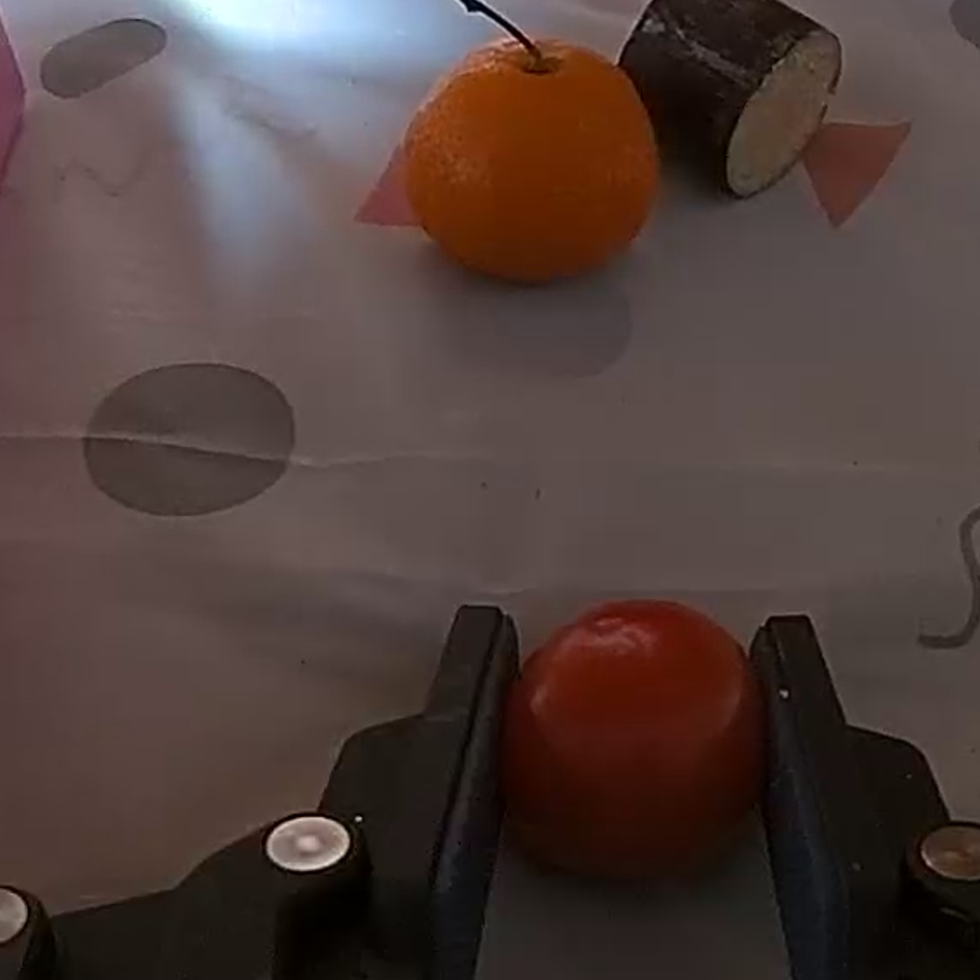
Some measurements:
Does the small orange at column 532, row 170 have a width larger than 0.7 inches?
yep
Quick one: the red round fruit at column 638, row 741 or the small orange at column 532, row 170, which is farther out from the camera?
The small orange.
